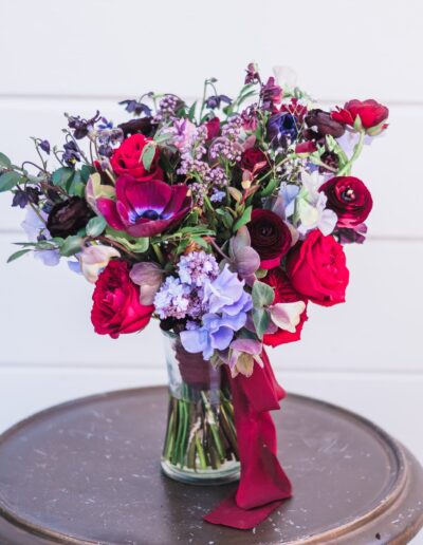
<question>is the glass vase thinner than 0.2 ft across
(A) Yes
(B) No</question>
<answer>B</answer>
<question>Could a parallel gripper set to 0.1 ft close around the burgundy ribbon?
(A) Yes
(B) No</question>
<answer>B</answer>
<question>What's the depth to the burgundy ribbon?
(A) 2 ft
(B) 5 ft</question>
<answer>B</answer>
